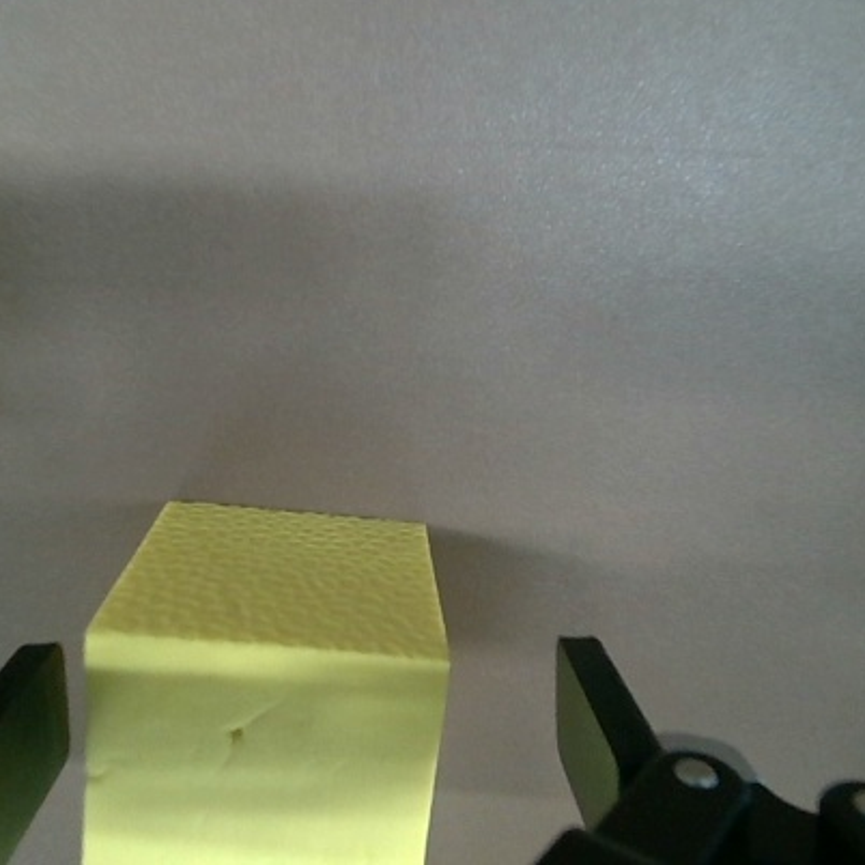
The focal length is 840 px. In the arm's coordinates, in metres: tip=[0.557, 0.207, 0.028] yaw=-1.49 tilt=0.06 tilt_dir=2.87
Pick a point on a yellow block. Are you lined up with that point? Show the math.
Yellow block: pixel (270, 702)
Going straight down, the gripper lands at: (312, 654)
Offset right in the image ≈ -0.004 m
Offset up in the image ≈ 0.011 m, after correcting for the viewing angle (in raw pixels, the point is below the landing spot)
Image right, in the arm's axes = (cos(yaw), sin(yaw)) = (cos(-1.49), sin(-1.49)) = (0.081, -0.997)
Image up, in the arm's axes = (-sin(yaw), cos(yaw)) = (0.997, 0.081)
Move = offset right × image right + offset up × image up = -0.004 × (0.081, -0.997) + 0.011 × (0.997, 0.081) = (0.011, 0.005) m
New position = tip + move = (0.557, 0.207) + (0.011, 0.005) = (0.568, 0.212) m
Length of the move = √(0.011² + 0.005²) = 0.012 m
Lined up (within 0.02 m)? 0.012 < 0.02, so yes
